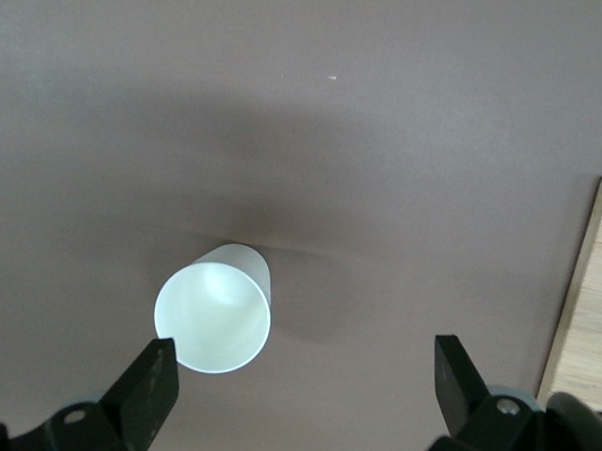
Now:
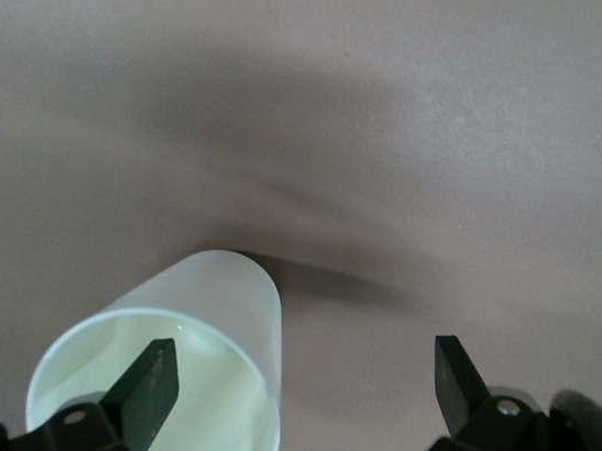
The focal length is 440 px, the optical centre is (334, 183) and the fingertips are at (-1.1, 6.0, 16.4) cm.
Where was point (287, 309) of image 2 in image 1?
[276, 277]
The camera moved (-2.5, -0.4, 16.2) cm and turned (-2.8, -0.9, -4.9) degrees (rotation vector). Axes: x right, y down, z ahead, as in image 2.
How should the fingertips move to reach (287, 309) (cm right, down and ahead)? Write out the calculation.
Same point in image 1: (276, 277)
Lens distortion: small
With the camera's turn undone = (276, 277) rotated by (2.8, 0.9, 4.9) degrees = (277, 250)
Shift in y = 250 - 309 = -59 px
Pixels from centre = 250 - 183 = 67 px
Depth = (focal length × move down - pixels from centre × move ahead) / shift = (440 × (-0.4) - 67 × 16.2) / (-59) = (-176 - 1085.4) / (-59) = -1261.4 / (-59) = 21.4 cm
Right of the camera = (x - centre x) × depth / focal length = (287 - 334) × 21.4 / 440 = -2.3 cm
Down from the camera = (y - centre y) × depth / focal length = (309 - 183) × 21.4 / 440 = 6.1 cm
Offset = (right, down, depth) - fingertips = (-2.3, 6.1, 21.4) - (-1.1, 6.0, 16.4) = (-1.2, 0.1, 5.0) cm
Between the fingers? no
